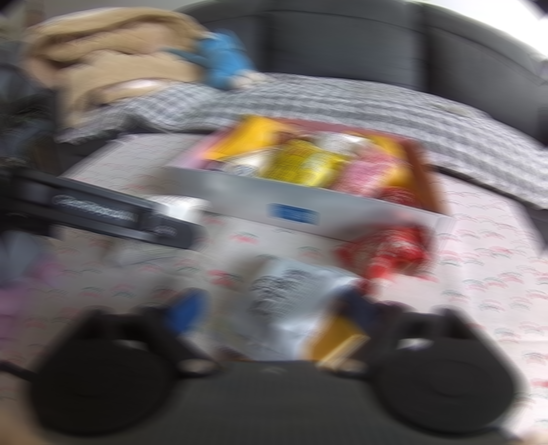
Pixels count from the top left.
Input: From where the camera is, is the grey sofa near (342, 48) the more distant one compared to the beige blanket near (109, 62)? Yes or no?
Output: yes
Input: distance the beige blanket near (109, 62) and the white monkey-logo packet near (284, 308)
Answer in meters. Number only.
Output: 0.864
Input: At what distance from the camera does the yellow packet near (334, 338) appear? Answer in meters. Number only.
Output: 0.127
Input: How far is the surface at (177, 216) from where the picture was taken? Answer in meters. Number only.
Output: 0.174
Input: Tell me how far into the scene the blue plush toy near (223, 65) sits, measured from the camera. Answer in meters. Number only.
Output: 0.645
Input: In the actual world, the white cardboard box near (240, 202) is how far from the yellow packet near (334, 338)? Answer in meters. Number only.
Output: 0.144
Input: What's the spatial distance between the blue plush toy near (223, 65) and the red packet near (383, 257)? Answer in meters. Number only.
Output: 0.749
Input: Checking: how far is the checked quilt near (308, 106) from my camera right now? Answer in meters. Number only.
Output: 0.396
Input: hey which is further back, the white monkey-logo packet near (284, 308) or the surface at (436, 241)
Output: surface at (436, 241)
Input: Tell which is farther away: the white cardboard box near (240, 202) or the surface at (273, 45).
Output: surface at (273, 45)
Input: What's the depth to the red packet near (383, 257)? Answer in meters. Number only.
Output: 0.160
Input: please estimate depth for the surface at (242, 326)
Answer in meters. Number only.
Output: 0.127
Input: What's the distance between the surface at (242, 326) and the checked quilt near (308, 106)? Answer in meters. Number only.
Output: 0.385
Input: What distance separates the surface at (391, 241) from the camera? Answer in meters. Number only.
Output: 0.158
